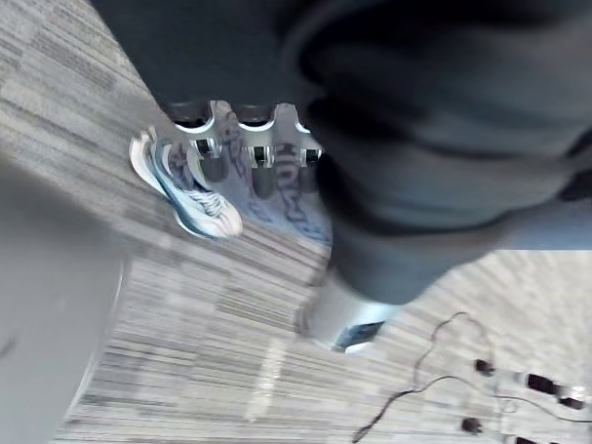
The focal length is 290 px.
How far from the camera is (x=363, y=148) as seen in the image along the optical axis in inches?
2.58

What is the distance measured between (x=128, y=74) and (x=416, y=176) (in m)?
0.662

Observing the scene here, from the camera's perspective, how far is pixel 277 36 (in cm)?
6.5

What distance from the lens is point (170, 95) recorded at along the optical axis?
8.9 centimetres

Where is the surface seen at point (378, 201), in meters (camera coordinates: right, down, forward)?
(0.021, -0.005, 0.077)

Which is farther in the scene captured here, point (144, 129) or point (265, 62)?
point (144, 129)

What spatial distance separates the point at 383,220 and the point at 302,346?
0.809 metres

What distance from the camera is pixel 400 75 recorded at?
54mm

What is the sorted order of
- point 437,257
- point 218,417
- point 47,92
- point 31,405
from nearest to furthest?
point 437,257
point 31,405
point 47,92
point 218,417

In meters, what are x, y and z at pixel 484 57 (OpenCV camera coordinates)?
(0.029, -0.025, 0.047)

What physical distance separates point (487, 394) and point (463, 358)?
38.7 centimetres

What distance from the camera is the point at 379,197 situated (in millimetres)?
75

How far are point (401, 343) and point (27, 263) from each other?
1.171 m

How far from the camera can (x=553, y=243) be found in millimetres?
220

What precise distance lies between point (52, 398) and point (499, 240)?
197 millimetres

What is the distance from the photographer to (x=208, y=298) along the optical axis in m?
0.653

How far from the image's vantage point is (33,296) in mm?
126

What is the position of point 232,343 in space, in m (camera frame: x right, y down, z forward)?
(-0.150, 0.290, 0.686)

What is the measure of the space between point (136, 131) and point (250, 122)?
53.1cm

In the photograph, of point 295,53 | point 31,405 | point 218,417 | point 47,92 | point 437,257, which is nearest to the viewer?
point 295,53

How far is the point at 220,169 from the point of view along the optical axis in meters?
0.215

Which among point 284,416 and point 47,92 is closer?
point 47,92

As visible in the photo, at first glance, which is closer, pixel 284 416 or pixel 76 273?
pixel 76 273
